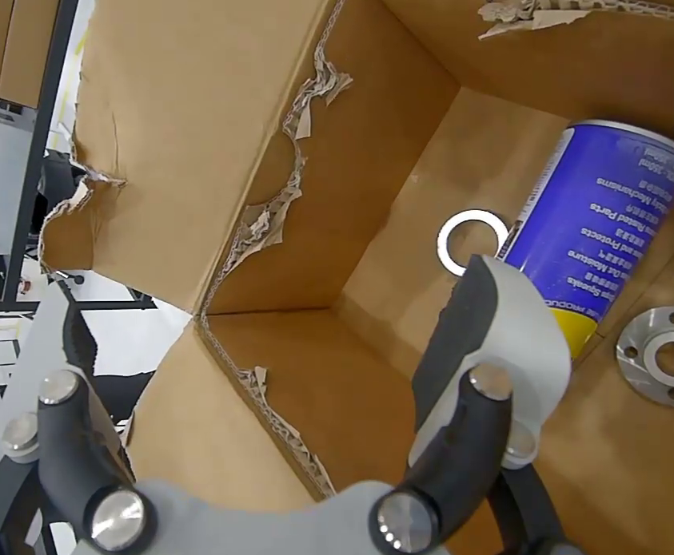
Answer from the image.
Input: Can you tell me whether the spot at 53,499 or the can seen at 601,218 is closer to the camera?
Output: the spot at 53,499
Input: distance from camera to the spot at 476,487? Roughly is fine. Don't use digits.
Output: seventy-one millimetres
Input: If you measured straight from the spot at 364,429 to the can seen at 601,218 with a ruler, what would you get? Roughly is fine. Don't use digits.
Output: one hundred eighty-two millimetres
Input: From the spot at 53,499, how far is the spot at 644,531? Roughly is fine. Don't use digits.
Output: three hundred twenty-five millimetres
